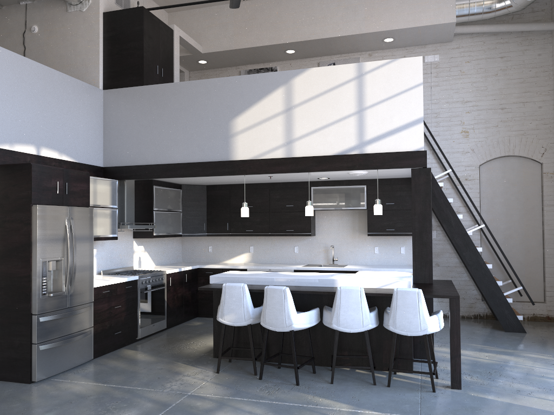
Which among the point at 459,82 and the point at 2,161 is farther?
the point at 459,82

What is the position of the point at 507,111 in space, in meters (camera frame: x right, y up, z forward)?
(3.74, 1.68, 7.77)

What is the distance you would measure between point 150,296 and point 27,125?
107 inches

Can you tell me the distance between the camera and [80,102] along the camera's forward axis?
6362mm

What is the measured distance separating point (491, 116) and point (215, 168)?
4.69 meters

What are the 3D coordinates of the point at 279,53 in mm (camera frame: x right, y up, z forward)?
(53, 2868, 8498)

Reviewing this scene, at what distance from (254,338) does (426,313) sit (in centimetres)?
200

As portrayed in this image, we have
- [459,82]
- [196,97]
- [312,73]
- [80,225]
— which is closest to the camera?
[80,225]

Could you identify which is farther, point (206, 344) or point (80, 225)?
point (206, 344)

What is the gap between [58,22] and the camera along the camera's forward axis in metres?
7.04

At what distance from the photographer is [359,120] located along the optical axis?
18.9ft

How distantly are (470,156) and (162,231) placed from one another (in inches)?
204

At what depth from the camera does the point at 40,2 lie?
281 inches

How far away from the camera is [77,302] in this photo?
526 cm

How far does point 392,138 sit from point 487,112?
3.15 m

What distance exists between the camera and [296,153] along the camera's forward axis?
5973 millimetres

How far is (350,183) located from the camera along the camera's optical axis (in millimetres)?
7761

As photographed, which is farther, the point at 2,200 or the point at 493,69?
the point at 493,69

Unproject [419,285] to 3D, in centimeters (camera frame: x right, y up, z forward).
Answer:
(158, -78, 532)

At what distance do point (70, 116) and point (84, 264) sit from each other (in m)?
2.05

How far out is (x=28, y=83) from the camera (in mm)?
5532

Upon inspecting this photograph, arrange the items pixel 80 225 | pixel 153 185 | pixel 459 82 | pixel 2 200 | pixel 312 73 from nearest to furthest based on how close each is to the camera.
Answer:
pixel 2 200
pixel 80 225
pixel 312 73
pixel 153 185
pixel 459 82

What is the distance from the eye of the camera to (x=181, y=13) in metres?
8.61
